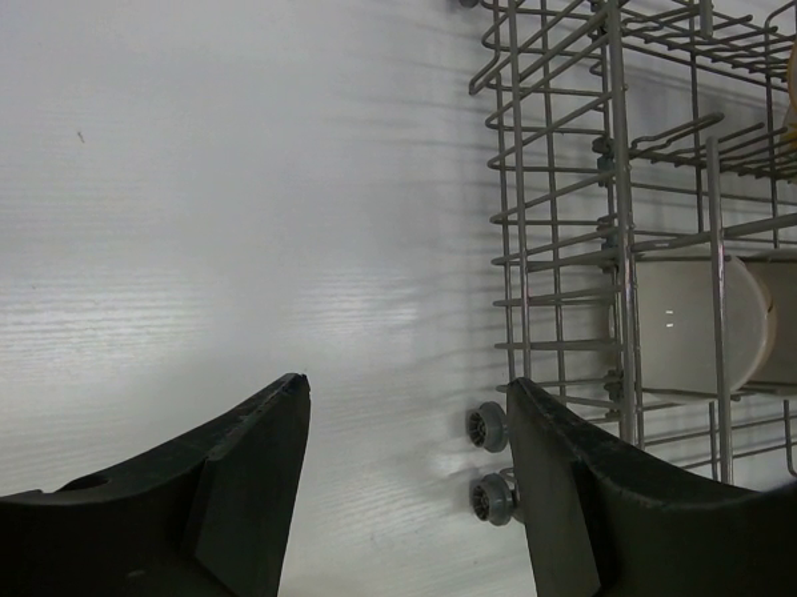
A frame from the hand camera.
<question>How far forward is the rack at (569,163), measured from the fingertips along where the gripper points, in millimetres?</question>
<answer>The rack: 288 millimetres.</answer>
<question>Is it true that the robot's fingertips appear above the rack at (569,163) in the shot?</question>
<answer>No.</answer>
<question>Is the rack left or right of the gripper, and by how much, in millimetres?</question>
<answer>Probably 120 millimetres to the right.</answer>
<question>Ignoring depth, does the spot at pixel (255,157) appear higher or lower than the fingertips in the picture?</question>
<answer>In the picture, the spot at pixel (255,157) appears higher than the fingertips.</answer>
